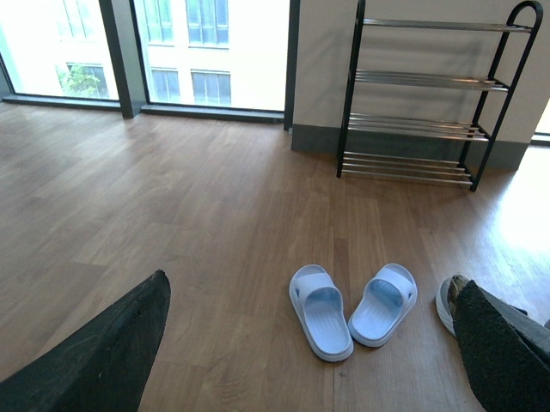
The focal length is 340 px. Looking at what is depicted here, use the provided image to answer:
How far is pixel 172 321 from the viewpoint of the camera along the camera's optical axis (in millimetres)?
720

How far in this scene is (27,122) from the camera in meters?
1.802

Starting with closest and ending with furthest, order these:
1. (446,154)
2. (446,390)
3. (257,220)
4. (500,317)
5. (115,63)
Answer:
1. (500,317)
2. (446,390)
3. (257,220)
4. (446,154)
5. (115,63)

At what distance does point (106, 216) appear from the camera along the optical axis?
1045mm

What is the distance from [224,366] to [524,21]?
136.3 cm

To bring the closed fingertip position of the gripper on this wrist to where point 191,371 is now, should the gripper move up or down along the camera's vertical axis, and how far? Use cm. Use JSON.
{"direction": "down", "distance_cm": 27.5}

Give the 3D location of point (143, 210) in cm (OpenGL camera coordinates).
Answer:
(-40.9, -0.2, -107.3)

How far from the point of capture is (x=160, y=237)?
95.6 cm

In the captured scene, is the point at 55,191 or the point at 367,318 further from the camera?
the point at 55,191

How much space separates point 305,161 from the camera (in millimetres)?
1387

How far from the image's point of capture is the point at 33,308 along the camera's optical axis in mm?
738

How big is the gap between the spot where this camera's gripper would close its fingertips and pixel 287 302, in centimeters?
68.7

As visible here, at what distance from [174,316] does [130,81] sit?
1.582 meters

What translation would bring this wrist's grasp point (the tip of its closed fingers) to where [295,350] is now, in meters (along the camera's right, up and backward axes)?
(0.032, -0.254, -0.567)

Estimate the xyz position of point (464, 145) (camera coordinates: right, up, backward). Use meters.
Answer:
(0.770, 0.262, -1.379)

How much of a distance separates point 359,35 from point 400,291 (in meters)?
0.789

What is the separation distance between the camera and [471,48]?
1178 mm

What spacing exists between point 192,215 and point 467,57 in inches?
43.14

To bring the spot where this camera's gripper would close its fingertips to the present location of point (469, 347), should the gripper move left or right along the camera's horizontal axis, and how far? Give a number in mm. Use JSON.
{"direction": "right", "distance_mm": 42}

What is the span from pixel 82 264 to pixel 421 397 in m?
0.811

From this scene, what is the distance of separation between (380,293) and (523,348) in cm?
71.2

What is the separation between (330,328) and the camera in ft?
2.253

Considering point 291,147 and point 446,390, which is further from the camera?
point 291,147

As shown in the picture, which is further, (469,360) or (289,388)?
(289,388)

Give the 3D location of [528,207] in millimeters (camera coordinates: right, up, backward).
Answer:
(826, 9, -1107)

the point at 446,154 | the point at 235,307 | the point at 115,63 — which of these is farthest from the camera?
the point at 115,63

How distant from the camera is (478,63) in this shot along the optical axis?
120.3cm
